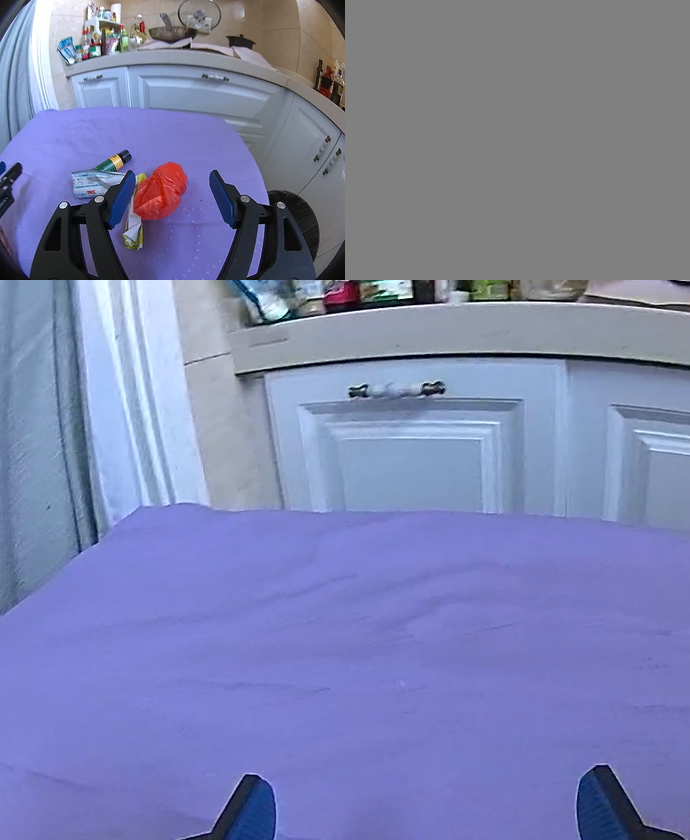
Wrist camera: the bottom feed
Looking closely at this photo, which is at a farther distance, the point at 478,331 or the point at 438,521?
the point at 478,331

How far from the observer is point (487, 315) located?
0.562 m

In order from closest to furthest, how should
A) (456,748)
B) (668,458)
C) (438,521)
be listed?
1. (456,748)
2. (438,521)
3. (668,458)

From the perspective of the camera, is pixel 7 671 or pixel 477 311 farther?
pixel 477 311

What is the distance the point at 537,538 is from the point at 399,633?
0.460 feet

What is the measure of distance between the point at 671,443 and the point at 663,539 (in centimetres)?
27.6

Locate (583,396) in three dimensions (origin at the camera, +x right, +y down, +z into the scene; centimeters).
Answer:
(26.1, -19.4, 56.9)

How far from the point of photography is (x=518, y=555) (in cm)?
35.3

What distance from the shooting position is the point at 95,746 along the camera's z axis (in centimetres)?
24.4

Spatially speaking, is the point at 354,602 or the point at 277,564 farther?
the point at 277,564

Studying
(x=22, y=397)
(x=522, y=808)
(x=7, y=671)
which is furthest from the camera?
(x=22, y=397)

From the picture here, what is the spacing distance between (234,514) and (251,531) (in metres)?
0.045

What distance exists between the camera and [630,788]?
0.176m

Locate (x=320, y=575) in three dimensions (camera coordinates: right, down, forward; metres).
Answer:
(-0.016, 0.010, 0.365)

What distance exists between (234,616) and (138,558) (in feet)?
0.483

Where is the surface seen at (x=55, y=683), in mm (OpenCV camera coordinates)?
(-178, 67, 299)

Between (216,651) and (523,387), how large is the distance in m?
0.464

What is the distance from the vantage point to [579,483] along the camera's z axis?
2.034 feet

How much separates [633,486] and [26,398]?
25.98 inches

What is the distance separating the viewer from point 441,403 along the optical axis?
2.093 feet

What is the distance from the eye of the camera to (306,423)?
0.723 m

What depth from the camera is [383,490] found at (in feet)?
2.358

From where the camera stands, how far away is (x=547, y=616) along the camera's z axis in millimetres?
288
